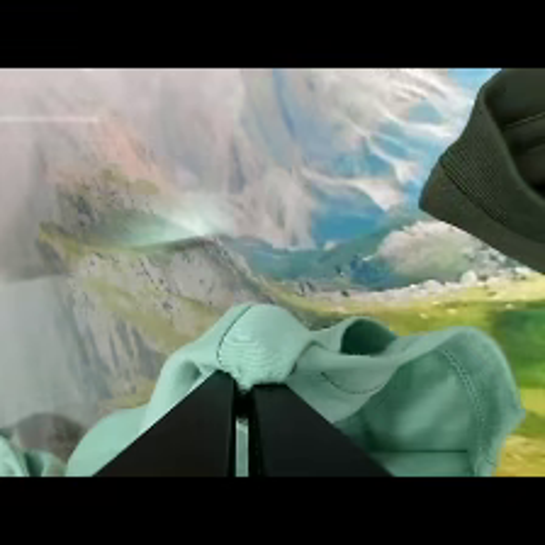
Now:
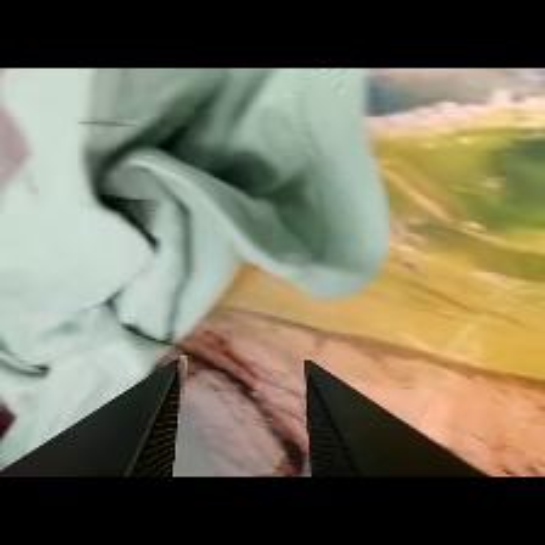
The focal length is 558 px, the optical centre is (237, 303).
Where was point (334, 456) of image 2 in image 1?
on the gripper
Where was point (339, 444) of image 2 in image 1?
on the gripper
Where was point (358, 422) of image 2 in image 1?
on the gripper
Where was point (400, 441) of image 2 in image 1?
on the gripper
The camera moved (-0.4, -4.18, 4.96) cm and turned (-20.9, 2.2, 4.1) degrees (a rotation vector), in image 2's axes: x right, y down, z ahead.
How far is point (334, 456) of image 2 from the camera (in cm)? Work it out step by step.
Match in image 1: it moves with the camera, so can't triangulate
Depth ≈ 13.3 cm
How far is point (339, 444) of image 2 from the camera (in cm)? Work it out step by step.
Match in image 1: it moves with the camera, so can't triangulate
Depth ≈ 12.9 cm
